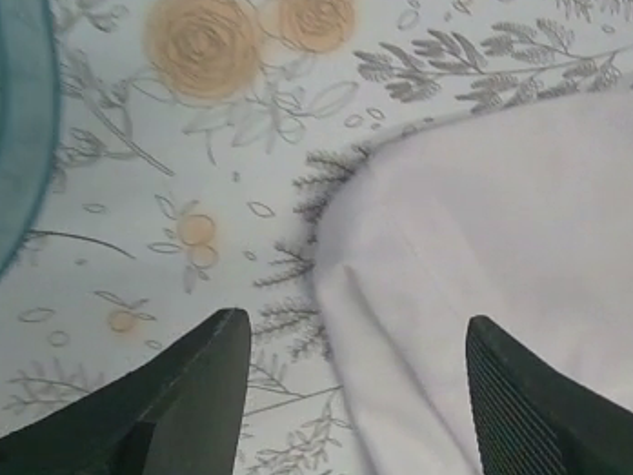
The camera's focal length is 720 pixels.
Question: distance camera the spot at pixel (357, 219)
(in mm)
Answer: 271 mm.

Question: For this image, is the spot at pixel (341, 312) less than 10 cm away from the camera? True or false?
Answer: False.

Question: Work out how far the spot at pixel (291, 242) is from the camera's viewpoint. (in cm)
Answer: 26.8 cm.

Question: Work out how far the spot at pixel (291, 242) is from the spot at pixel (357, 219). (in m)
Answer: 0.026 m.

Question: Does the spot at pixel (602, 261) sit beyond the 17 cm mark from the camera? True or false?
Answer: True.

